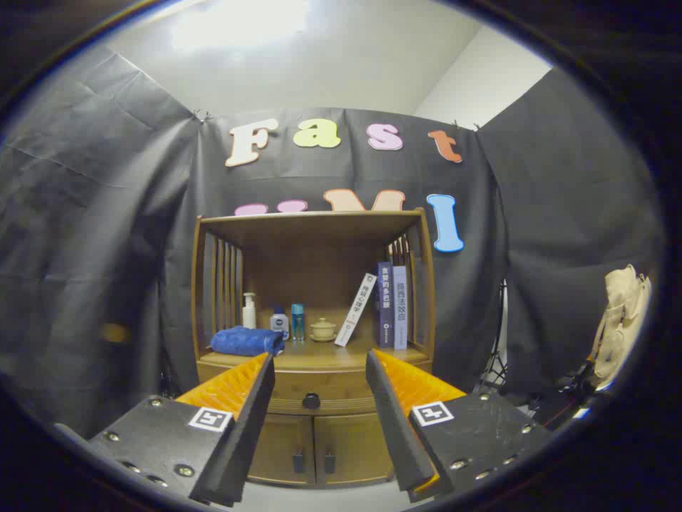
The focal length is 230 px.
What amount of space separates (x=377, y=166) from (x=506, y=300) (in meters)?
1.022

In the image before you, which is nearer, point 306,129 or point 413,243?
point 413,243

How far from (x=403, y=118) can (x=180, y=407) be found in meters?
1.563

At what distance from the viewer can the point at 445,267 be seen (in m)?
0.948

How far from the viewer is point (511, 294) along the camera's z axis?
3.116 feet

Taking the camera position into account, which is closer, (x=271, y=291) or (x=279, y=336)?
(x=279, y=336)

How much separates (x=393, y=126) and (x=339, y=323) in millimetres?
1204

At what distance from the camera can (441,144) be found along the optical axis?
3.623ft

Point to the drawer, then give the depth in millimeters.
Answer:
(314, 393), 413 millimeters

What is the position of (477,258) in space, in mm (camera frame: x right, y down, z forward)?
(634, 6, 943)

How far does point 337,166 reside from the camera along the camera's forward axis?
986 mm

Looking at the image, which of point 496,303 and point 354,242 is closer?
point 354,242

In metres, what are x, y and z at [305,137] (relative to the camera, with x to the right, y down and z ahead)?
(-0.162, -0.690, 1.026)

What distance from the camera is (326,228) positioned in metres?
0.621

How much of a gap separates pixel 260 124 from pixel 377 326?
126.0cm

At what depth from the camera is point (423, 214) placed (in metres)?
0.542

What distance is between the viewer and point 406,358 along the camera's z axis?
0.473 m

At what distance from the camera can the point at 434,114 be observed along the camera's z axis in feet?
5.325
